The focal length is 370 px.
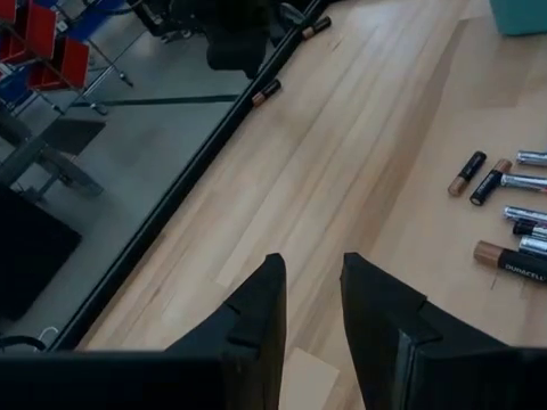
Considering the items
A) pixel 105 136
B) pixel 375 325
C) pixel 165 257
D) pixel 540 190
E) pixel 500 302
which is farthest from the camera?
pixel 105 136

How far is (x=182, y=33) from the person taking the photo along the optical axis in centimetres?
384.7

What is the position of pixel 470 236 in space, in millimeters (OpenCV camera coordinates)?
(146, 23, 273)

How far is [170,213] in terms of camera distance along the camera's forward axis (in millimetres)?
476

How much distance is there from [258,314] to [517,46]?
1.394 ft

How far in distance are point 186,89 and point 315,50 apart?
2633 mm

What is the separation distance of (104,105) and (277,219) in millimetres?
3939

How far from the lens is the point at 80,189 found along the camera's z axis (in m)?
2.785

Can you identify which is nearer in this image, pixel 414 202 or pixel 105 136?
pixel 414 202

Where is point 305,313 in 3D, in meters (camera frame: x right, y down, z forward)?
(0.026, 0.088, 0.299)

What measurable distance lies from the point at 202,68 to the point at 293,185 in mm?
2966

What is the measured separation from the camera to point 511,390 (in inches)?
1.46

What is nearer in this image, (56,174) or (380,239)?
(380,239)

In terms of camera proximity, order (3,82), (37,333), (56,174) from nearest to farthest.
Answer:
(37,333)
(56,174)
(3,82)

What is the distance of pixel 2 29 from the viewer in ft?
10.180

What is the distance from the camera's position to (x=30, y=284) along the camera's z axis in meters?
2.097

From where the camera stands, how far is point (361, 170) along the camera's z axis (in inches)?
14.42

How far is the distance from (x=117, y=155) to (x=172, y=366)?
3083mm

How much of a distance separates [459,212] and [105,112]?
152.02 inches

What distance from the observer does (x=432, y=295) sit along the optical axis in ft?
0.852

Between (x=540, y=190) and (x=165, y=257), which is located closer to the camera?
(x=540, y=190)

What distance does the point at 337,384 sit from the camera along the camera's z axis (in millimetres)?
254

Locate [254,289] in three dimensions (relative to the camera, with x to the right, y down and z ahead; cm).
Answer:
(-0.4, 1.9, 8.1)
